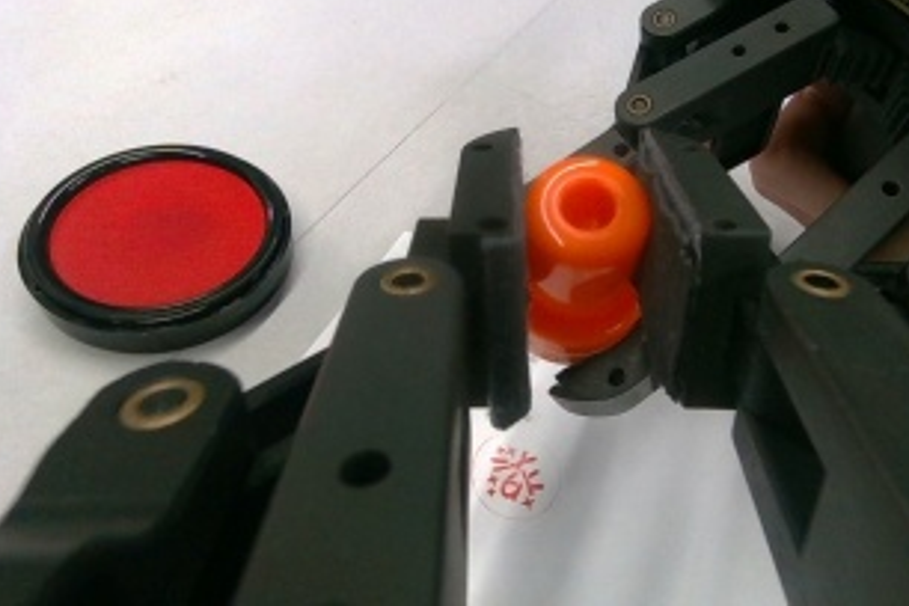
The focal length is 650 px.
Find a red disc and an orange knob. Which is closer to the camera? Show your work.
Red disc: at (161, 230), depth ≈ 18.2 cm
Orange knob: at (589, 218), depth ≈ 10.1 cm
Depths: 10.1 < 18.2
Answer: orange knob
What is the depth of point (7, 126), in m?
0.21
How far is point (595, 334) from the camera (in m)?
0.10
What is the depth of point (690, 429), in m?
0.19
